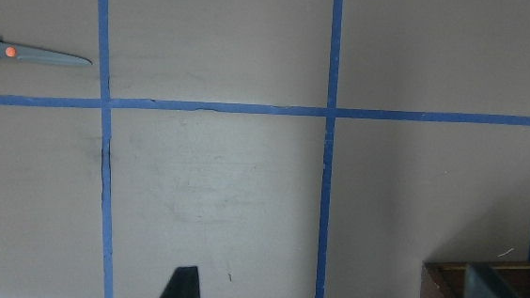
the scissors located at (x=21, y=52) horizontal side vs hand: left
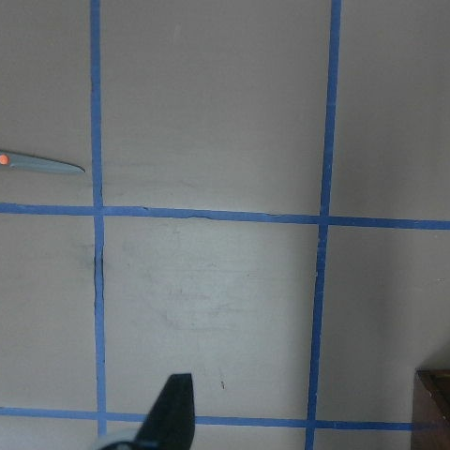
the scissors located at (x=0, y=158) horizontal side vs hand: left
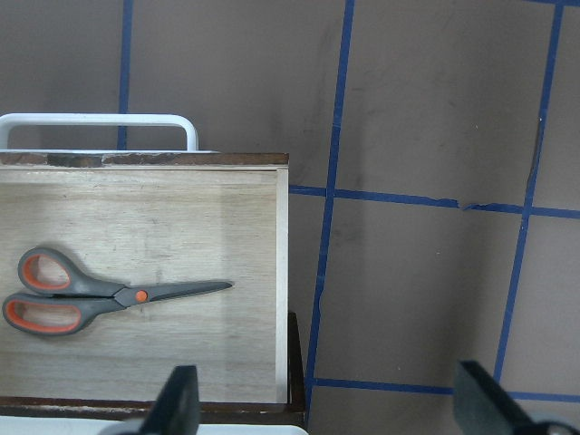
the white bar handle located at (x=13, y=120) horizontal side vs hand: left
